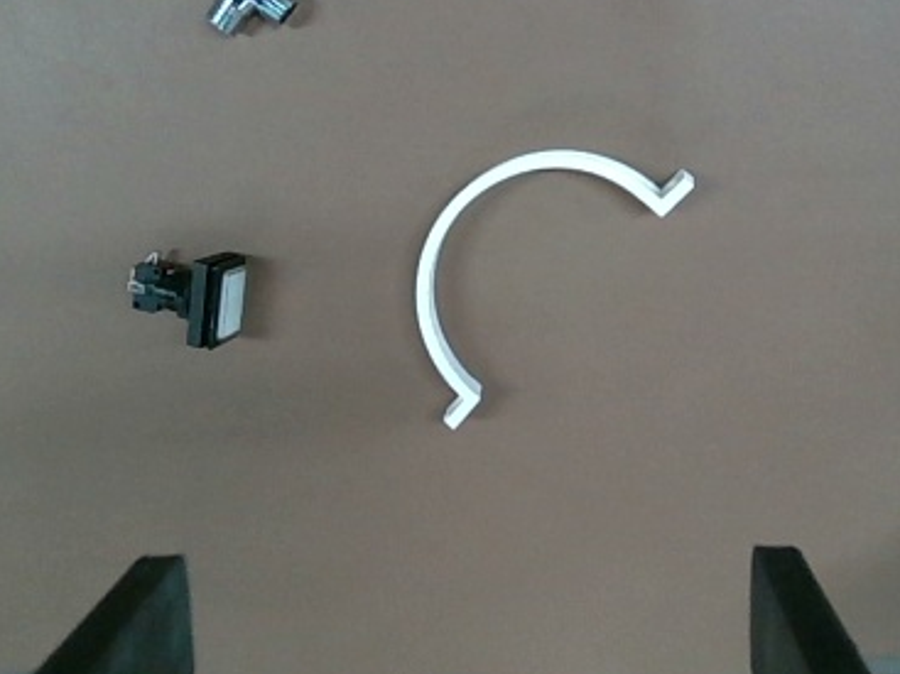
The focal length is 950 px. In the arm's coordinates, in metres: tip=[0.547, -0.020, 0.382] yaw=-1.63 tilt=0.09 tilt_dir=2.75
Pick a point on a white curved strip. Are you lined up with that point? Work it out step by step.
White curved strip: at (540, 162)
Going straight down, the gripper lands at: (536, 205)
Error right in the picture: about 0.004 m
Error up in the picture: about 0.025 m
Picture right, in the arm's axes = (cos(yaw), sin(yaw)) = (cos(-1.63), sin(-1.63)) = (-0.059, -0.998)
Picture up, in the arm's axes = (-sin(yaw), cos(yaw)) = (0.998, -0.059)
Move = error right * picture right + error up * picture up = 0.004 * (-0.059, -0.998) + 0.025 * (0.998, -0.059) = (0.025, -0.005) m
New position = tip + move = (0.547, -0.020) + (0.025, -0.005) = (0.572, -0.025) m
Distance to move = sqrt(0.025^2 + (-0.005)^2) = 0.025 m
Lined up (within 0.02 m)? 0.025 >= 0.02, so no
